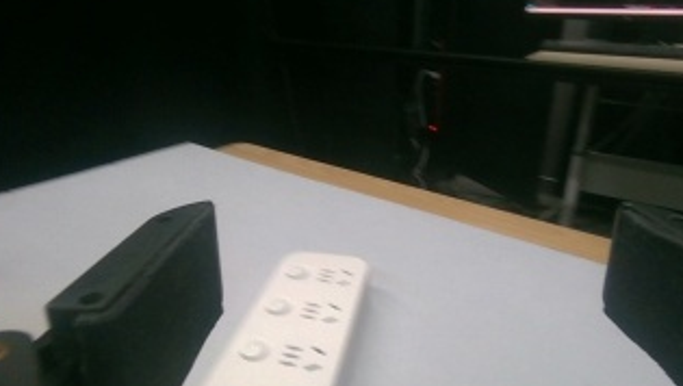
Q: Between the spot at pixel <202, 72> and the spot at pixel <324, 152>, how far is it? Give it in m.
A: roughly 0.70 meters
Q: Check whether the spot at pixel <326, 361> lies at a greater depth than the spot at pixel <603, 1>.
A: no
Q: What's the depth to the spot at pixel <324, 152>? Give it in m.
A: roughly 1.84 meters
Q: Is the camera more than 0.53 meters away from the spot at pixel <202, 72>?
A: yes
